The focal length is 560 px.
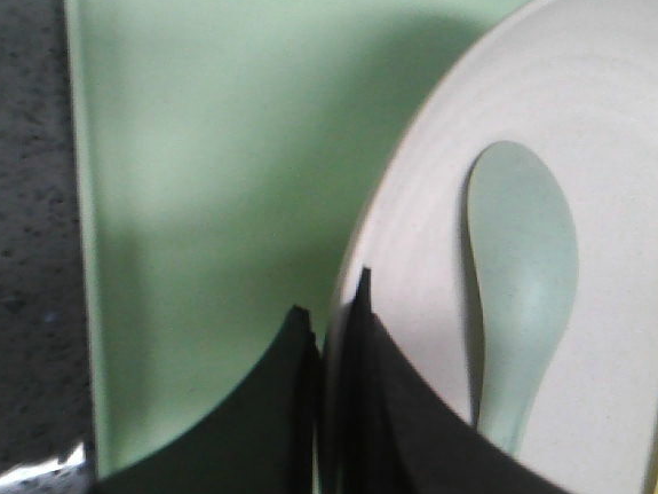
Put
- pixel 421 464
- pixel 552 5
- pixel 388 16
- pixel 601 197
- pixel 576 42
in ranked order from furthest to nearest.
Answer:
pixel 388 16 → pixel 601 197 → pixel 576 42 → pixel 552 5 → pixel 421 464

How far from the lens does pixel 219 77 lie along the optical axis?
0.622 ft

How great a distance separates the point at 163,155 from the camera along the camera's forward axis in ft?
0.583

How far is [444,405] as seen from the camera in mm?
86

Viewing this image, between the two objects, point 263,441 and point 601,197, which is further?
point 601,197

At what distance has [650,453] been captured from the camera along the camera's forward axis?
21.0 centimetres

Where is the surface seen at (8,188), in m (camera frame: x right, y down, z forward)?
(-0.088, -0.016, 0.157)

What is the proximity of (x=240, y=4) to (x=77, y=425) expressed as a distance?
0.145 meters

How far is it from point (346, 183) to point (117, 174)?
8.3cm

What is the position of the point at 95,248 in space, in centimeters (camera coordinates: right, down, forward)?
(-6.7, 0.0, 16.4)

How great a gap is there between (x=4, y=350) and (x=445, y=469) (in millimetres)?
133

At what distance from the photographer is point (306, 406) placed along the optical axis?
0.334 ft

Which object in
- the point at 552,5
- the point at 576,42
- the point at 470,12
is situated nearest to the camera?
the point at 552,5

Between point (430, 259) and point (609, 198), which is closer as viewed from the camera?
point (430, 259)

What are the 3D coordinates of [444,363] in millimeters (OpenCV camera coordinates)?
(34, 34, 164)

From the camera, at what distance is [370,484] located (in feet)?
0.249

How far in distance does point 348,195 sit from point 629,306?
0.361 feet

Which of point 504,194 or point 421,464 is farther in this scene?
point 504,194

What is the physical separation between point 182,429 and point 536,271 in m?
0.120

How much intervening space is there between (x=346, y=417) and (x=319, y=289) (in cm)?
9.6

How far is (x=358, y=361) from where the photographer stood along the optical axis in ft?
0.341

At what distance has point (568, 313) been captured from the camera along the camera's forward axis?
187mm

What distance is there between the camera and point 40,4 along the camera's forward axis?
0.537 ft
